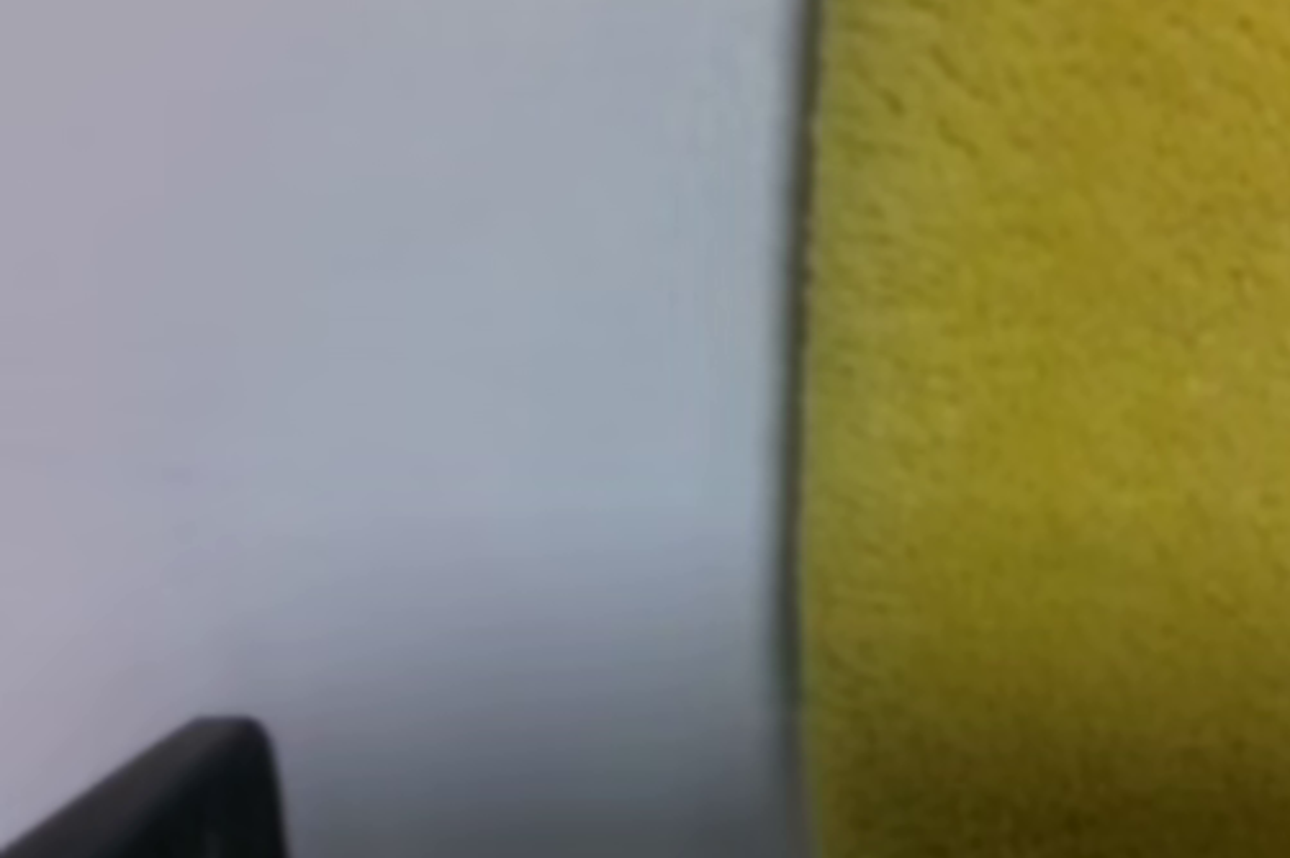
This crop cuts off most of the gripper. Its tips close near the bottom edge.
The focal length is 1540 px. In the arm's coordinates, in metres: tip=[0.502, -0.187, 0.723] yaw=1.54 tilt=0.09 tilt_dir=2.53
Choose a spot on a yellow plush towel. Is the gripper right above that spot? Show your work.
Yellow plush towel: at (1224, 368)
Spot straight below the gripper: (869, 777)
Offset right in the image ≈ 0.027 m
Offset up in the image ≈ 0.034 m
Image right, in the arm's axes = (cos(yaw), sin(yaw)) = (cos(1.54), sin(1.54)) = (0.031, 1.000)
Image up, in the arm's axes = (-sin(yaw), cos(yaw)) = (-1.000, 0.031)
Move = offset right * image right + offset up * image up = 0.027 * (0.031, 1.000) + 0.034 * (-1.000, 0.031) = (-0.033, 0.028) m
Target = tip + move = (0.502, -0.187) + (-0.033, 0.028) = (0.469, -0.159) m
Length of the move = sqrt((-0.033)^2 + 0.028^2) = 0.043 m
Lined up (within 0.02 m)? 0.043 >= 0.02, so no
